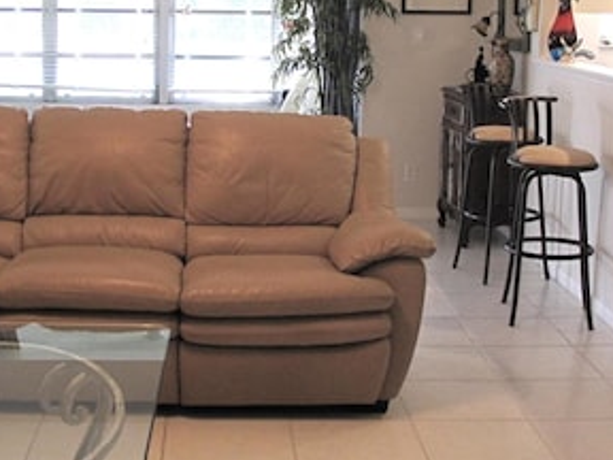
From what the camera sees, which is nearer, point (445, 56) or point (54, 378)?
point (54, 378)

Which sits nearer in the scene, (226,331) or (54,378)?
(54,378)

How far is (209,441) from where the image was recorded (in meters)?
3.60

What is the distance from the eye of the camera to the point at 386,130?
7.11m

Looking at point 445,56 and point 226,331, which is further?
point 445,56

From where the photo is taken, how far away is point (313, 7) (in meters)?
7.05

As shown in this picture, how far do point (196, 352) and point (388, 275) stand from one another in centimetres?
68

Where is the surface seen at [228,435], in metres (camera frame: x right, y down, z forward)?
(-0.25, 0.66, 3.66)

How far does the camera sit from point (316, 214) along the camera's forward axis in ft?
14.1

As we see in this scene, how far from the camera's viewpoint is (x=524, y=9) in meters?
6.35

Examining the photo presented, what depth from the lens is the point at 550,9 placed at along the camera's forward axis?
599cm

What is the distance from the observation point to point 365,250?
12.4ft

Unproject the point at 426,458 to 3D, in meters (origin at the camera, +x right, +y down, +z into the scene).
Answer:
(0.37, 0.70, 3.53)

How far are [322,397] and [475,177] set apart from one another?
2.71 m

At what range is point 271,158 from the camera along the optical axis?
4296 mm

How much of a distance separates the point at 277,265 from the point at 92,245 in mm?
732

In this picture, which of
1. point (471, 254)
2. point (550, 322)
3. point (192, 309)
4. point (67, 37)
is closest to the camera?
point (192, 309)

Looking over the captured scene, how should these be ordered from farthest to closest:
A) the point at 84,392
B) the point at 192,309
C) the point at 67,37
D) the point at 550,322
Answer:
the point at 67,37, the point at 550,322, the point at 192,309, the point at 84,392

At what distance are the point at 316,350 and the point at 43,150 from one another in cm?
139

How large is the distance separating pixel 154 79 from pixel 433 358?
17.8 ft

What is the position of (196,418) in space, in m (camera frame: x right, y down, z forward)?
(-0.37, 0.62, 3.78)

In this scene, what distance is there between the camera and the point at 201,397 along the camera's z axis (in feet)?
12.3

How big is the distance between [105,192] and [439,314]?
1.66 m
